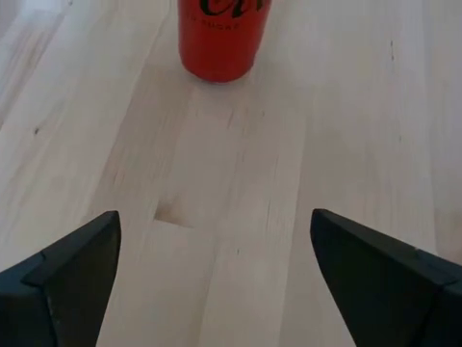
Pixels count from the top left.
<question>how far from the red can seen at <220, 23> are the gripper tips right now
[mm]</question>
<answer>146mm</answer>
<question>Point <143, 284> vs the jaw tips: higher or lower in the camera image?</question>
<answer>lower</answer>
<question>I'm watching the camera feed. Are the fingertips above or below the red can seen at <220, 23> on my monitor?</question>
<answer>below</answer>
